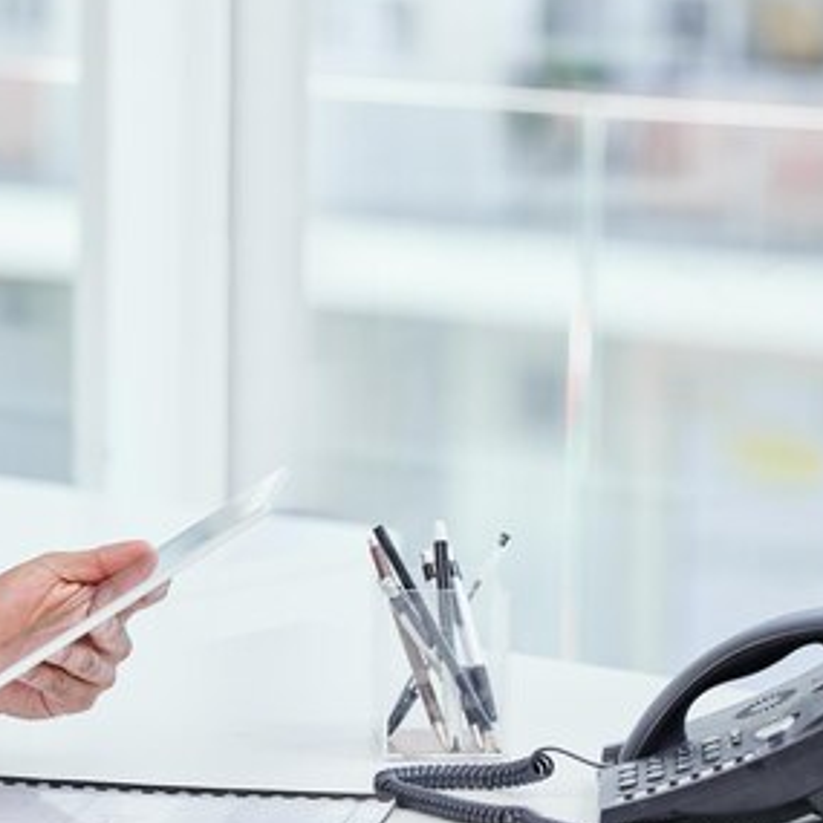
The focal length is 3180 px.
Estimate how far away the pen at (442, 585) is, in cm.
211.9
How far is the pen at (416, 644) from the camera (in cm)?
210.5
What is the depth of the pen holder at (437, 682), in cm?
210.5
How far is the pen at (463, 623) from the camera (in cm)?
210.5
